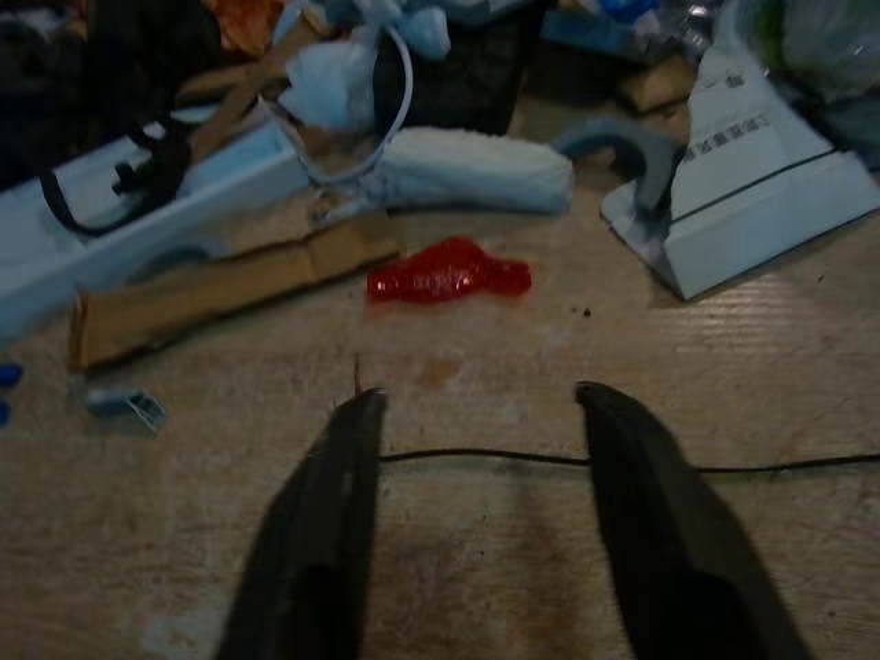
Q1. Measure the red scrap at 448,271 for me, longest side.
A1. 61 millimetres.

Q2. The white folded carton at 748,191 or the cardboard strip at 206,290, which one's closer?
A2. The white folded carton.

Q3. Along the viewing direction, how far away is the red scrap at 448,271?
A3. 208 millimetres.

